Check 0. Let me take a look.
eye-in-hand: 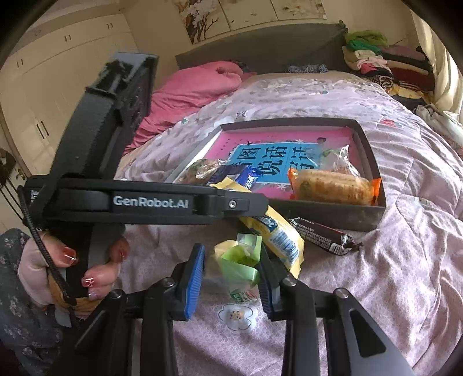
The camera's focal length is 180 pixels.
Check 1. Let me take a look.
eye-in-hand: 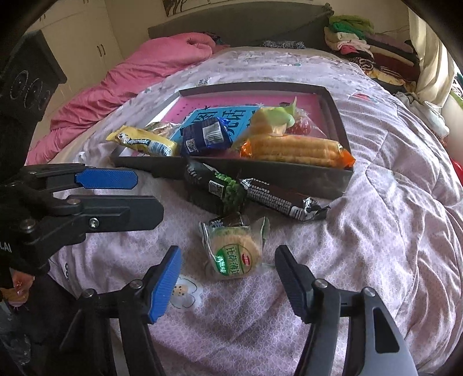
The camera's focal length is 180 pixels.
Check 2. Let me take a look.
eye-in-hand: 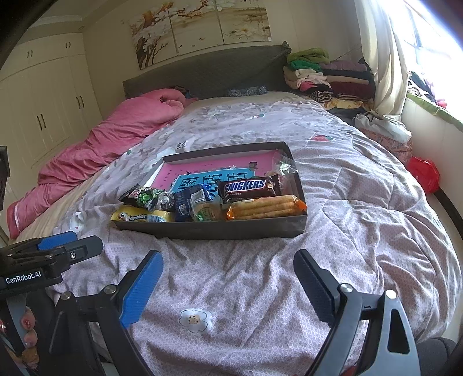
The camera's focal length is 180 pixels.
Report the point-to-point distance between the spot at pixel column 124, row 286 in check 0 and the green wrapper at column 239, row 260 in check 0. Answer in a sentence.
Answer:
My estimate is 7.2 inches.
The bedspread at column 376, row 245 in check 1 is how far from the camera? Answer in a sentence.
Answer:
It's 4.2 inches away.
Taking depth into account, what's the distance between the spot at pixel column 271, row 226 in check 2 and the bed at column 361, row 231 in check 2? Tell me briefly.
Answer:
Looks like 5.2 inches.
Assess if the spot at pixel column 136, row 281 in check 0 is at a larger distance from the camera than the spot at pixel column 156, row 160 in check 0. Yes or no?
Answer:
no
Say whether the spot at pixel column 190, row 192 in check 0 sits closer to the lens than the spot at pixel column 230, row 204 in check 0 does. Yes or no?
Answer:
yes
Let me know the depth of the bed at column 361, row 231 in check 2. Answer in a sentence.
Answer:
It's roughly 7.5 inches from the lens.
